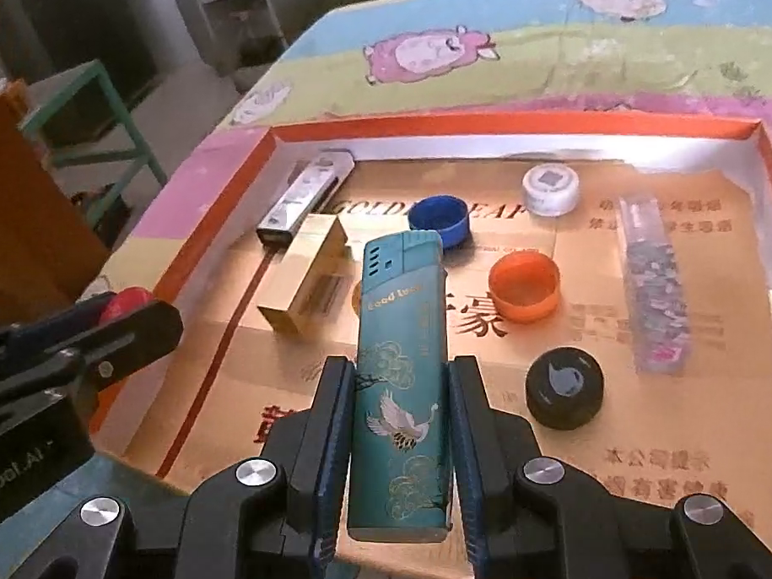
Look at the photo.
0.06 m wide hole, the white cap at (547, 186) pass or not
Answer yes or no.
yes
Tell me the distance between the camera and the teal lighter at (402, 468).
0.105 m
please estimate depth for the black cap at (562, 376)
0.179 m
